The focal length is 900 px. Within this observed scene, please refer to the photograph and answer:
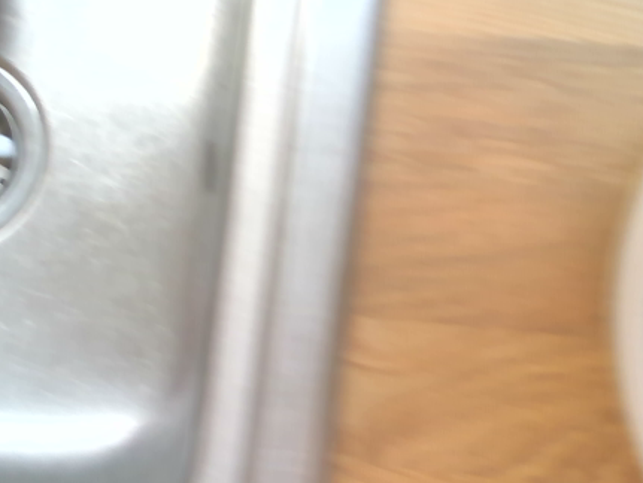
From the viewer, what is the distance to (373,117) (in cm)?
30.4

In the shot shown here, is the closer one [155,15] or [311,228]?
[311,228]

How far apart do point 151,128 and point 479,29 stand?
25.5 cm

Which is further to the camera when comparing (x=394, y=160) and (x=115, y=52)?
(x=115, y=52)

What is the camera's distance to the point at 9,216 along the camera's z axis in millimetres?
516

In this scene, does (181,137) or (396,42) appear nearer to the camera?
(396,42)

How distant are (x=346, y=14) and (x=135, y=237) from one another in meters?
0.249

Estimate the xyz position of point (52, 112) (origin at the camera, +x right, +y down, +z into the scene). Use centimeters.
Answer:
(-15.4, -7.4, 51.2)

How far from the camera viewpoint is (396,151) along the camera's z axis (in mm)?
304

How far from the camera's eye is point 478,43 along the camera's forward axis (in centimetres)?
30.5

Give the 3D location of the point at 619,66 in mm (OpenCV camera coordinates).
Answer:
(99, -58, 305)

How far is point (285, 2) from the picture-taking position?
0.988 feet

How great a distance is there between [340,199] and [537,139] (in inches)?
2.70

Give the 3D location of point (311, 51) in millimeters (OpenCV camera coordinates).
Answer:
(-3, -64, 302)

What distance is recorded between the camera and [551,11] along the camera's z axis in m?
0.305

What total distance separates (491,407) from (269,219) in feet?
0.318

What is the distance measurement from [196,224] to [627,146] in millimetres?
268

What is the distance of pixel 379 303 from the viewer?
1.000 ft

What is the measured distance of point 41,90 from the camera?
0.512 m

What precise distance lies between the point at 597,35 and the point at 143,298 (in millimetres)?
298

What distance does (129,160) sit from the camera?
510mm
